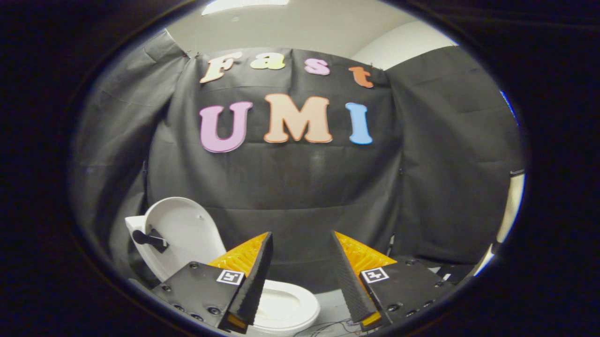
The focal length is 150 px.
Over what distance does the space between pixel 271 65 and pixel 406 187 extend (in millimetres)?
1266

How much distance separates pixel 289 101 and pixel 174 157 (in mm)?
728

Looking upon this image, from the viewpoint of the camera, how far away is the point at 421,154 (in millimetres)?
755

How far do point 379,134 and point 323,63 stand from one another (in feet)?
2.273

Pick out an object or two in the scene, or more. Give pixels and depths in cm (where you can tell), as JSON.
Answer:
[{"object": "small black handle-like fitting", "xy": [150, 239]}, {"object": "black cloth wall", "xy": [300, 187], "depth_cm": 75.4}, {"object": "white oval toilet seat", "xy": [286, 306]}, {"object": "white plastic oval toilet lid", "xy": [188, 234]}]

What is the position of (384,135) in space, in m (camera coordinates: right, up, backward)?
(0.512, 0.283, -0.841)

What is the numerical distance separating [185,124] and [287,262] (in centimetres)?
105.8

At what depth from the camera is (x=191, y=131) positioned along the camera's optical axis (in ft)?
2.126

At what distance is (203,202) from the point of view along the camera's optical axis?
0.658 metres

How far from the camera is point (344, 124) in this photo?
2.585ft

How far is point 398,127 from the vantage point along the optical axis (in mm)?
873

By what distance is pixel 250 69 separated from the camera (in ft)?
2.306

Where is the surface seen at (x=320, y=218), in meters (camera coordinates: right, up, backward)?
(0.090, -0.263, -0.774)

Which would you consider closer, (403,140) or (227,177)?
(227,177)

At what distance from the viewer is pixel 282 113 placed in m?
0.717

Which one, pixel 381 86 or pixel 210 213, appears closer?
pixel 210 213

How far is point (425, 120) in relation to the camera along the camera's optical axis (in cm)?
69.8
